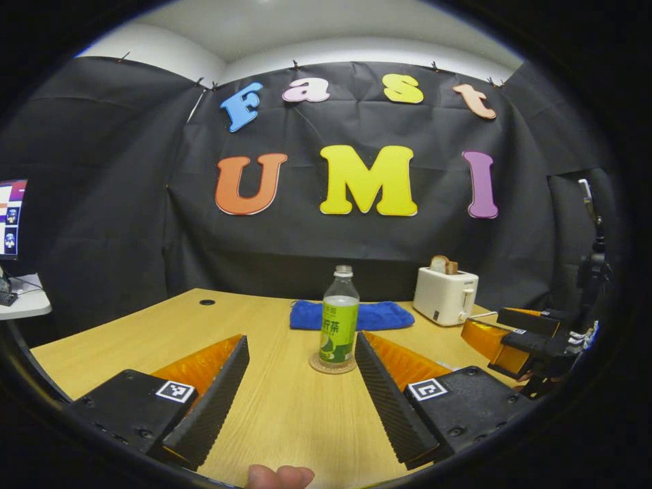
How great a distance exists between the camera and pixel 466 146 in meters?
0.681

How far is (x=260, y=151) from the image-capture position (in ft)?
2.619

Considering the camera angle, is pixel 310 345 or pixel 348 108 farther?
pixel 348 108

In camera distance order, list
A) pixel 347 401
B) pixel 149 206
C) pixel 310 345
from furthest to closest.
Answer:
pixel 149 206, pixel 310 345, pixel 347 401

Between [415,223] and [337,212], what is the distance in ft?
0.901

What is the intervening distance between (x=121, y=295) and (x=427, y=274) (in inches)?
43.51

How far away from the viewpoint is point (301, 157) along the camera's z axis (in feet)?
2.534

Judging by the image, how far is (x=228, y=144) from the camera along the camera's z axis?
81.9 cm

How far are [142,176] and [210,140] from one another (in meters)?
0.377

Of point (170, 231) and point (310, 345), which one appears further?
point (170, 231)

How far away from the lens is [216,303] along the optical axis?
2.000 ft

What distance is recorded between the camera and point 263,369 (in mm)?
303

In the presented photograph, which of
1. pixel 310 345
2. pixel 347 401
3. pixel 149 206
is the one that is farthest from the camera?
pixel 149 206

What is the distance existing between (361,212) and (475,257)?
0.493m

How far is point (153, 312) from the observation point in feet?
1.423

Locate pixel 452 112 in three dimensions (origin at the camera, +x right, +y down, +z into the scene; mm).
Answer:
(601, -676, 683)

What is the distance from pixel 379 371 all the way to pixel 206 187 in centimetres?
94.2

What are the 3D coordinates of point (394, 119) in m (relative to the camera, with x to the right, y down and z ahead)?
(0.298, -0.582, 0.726)

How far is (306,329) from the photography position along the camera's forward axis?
49.5 centimetres

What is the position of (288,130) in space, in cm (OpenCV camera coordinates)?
(-14.5, -55.0, 79.6)

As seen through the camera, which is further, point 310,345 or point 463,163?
point 463,163

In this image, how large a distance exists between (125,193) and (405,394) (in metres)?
1.001

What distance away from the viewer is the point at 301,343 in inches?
16.39
